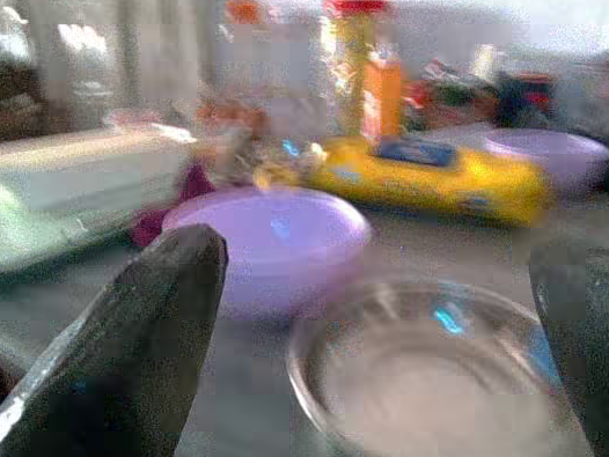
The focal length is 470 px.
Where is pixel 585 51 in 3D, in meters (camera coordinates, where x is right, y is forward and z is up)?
(0.408, 0.655, 0.257)

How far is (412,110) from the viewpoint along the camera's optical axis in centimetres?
66.4

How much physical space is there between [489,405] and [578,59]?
595 millimetres

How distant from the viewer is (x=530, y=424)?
8.77 inches

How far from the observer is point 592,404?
75 mm

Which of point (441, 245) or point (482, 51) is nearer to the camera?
point (441, 245)

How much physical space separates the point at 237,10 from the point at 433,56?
381 mm

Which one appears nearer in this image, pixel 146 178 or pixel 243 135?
pixel 146 178

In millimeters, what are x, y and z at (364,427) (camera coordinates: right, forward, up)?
(29, 230, -97)

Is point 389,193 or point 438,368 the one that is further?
point 389,193

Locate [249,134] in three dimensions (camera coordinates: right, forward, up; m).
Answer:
(-0.090, 0.786, 0.158)

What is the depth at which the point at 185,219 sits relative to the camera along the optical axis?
1.159 ft

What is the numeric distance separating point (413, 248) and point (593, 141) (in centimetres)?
33.4

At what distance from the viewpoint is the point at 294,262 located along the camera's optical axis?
0.278m

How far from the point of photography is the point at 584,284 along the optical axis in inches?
2.97

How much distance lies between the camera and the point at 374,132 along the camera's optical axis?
649 millimetres

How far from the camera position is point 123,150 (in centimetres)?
50.8

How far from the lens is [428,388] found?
0.842ft

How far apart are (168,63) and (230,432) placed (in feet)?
3.147

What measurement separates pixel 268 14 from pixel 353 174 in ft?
1.686

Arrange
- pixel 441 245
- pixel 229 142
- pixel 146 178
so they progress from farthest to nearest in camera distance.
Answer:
pixel 229 142, pixel 146 178, pixel 441 245

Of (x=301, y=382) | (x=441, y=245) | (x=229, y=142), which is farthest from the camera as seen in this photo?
(x=229, y=142)

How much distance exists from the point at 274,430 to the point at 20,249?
0.910ft
